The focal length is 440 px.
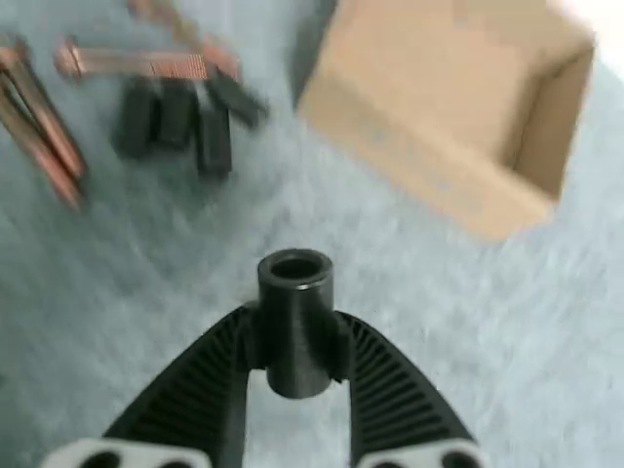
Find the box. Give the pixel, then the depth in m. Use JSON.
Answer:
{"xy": [428, 166], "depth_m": 0.254}

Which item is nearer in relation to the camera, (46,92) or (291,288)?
(291,288)

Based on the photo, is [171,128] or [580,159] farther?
[580,159]

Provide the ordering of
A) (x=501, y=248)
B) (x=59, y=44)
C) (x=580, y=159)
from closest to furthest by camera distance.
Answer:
1. (x=59, y=44)
2. (x=501, y=248)
3. (x=580, y=159)

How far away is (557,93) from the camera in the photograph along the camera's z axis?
1.049 ft

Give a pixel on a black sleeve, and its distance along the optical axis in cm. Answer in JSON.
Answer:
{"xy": [294, 293], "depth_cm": 10.8}

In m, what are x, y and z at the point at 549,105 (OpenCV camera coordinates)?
(0.163, -0.093, 0.319)

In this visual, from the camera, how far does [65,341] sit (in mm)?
192

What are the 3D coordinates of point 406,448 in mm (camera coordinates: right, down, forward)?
(15, 38, 79)

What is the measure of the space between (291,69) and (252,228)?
0.351 ft

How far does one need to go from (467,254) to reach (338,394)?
0.401 feet

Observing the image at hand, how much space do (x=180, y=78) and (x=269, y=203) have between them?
0.085 metres

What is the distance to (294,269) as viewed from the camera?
0.123 metres

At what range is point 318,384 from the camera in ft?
0.396

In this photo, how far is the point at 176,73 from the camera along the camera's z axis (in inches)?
9.62

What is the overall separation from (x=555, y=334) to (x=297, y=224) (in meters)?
0.184

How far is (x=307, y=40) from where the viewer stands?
283 millimetres

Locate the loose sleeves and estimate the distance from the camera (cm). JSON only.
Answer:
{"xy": [175, 118], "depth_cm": 22.7}

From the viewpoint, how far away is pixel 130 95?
22.2cm

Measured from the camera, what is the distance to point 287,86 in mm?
269
